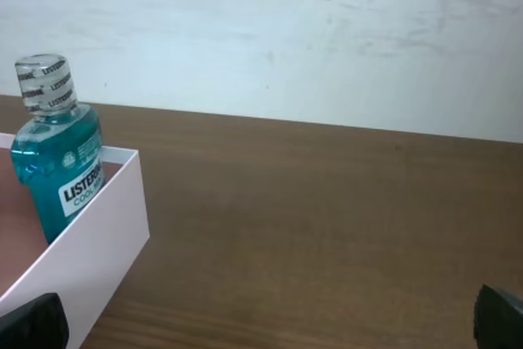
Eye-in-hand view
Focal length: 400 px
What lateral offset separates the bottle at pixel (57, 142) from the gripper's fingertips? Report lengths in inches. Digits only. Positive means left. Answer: 5.2
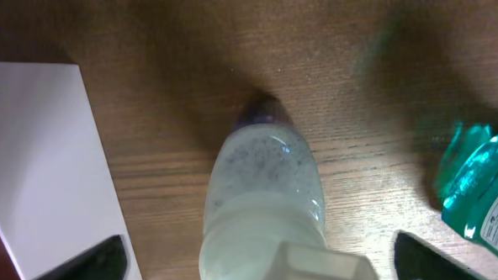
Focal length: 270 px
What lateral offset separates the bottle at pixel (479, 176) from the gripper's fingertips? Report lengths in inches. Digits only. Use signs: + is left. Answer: -6.0
